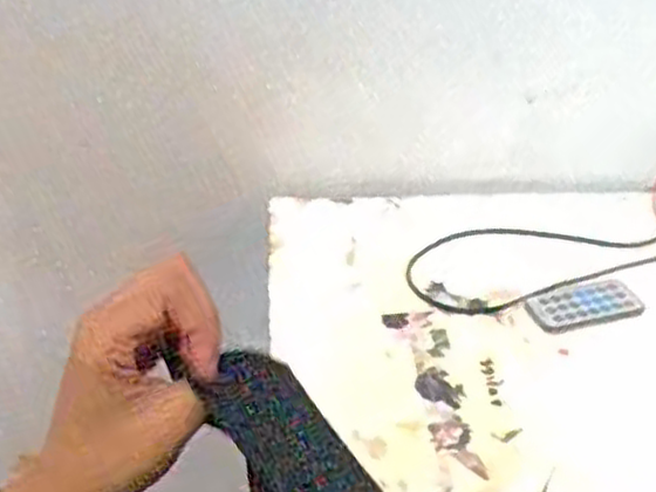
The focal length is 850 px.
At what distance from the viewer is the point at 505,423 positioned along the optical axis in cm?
54.5

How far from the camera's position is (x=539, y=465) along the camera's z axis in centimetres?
51.5

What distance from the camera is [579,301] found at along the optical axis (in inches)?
24.90

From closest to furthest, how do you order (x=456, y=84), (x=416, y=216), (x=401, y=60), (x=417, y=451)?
(x=417, y=451) → (x=401, y=60) → (x=456, y=84) → (x=416, y=216)

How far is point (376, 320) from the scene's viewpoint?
62.1 cm

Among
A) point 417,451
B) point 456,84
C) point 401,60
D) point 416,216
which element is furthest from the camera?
point 416,216

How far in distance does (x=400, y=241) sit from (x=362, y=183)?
70 mm

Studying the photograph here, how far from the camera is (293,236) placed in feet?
2.319

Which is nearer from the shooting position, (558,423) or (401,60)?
(558,423)

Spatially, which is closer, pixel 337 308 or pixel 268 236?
pixel 337 308

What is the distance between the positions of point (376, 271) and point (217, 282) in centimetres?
13.5

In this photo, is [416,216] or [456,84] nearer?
[456,84]

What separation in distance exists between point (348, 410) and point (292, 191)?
241 mm

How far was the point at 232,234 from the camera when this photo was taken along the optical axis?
0.686 meters

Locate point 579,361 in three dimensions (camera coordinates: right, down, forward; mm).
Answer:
(176, 81, 591)

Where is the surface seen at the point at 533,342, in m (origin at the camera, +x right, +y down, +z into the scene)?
(0.147, 0.069, 0.604)

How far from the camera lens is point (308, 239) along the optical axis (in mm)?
701

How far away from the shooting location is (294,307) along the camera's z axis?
0.617 metres

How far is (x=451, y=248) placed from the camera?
0.692 meters

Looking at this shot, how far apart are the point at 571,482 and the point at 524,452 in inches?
1.31

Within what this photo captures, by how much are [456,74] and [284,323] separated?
0.231m

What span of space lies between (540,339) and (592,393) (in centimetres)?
5.8

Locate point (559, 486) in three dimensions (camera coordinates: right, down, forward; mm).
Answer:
(137, 143, 502)
